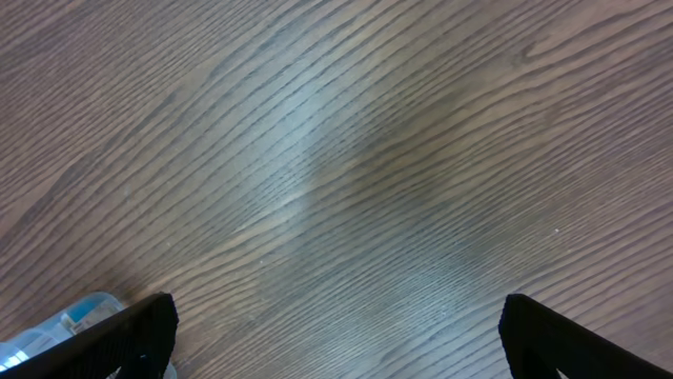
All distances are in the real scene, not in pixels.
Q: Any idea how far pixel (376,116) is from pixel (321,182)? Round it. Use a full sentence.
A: The direct distance between pixel (376,116) and pixel (321,182) works out to 3 in.
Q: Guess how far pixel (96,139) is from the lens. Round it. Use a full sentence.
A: Seen from the camera, pixel (96,139) lies at a depth of 11 in.
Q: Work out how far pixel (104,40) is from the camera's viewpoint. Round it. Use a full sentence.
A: The camera is separated from pixel (104,40) by 10 in.
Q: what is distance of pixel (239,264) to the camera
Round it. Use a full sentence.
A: The z-distance from the camera to pixel (239,264) is 12 in.
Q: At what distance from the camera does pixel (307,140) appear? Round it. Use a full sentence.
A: The photo places pixel (307,140) at a depth of 11 in.
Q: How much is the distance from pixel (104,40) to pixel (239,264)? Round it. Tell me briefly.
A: Straight-line distance, pixel (104,40) to pixel (239,264): 8 in.
